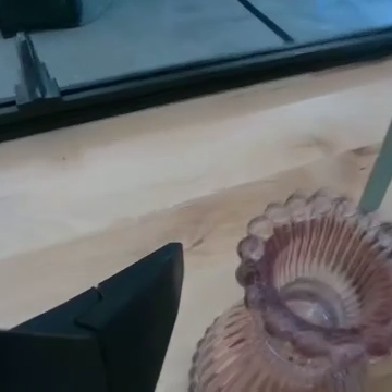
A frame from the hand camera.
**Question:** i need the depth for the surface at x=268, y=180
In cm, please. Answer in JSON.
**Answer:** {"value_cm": 21.5}

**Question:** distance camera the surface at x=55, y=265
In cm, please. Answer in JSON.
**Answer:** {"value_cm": 18.4}

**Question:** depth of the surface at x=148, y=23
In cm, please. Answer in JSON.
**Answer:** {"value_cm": 240.8}

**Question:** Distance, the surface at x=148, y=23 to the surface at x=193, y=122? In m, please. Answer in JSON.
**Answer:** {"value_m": 2.431}

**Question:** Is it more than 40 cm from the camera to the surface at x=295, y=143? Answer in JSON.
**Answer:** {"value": false}

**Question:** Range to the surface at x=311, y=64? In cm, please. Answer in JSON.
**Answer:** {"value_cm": 29.7}

